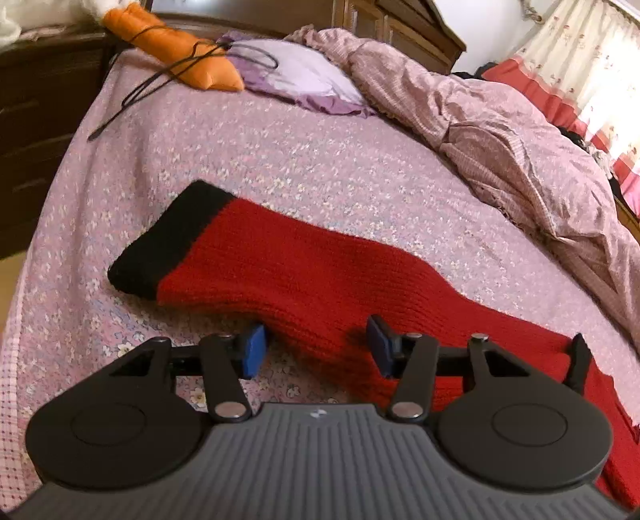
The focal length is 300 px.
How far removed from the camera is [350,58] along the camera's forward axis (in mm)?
699

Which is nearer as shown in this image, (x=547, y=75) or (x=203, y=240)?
(x=203, y=240)

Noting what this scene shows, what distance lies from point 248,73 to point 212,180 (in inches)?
14.98

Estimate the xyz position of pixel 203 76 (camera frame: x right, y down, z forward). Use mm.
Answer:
(-188, -281, 394)

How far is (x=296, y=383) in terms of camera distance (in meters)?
0.149

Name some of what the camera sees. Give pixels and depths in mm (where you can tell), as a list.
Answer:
- orange cushion (172,52): 371 mm
- dark dresser (36,120)
- black cuff (168,244): 178 mm
- black cord (152,84)
- lilac pillow (296,76): 550 mm

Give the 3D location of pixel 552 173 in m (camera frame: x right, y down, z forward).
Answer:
(0.512, -0.174, 0.497)

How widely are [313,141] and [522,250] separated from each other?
15.46 inches

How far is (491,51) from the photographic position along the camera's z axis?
5.821ft

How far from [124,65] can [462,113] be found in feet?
2.488

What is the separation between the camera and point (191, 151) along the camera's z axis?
0.889 ft

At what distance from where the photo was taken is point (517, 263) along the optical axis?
388 mm

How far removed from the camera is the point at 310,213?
0.263 meters

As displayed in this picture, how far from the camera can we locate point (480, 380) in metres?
0.067

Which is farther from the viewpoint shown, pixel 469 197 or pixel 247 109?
pixel 469 197

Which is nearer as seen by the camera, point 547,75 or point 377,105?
point 377,105

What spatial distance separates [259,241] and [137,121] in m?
0.269

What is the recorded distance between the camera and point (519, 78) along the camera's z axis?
1.716 meters
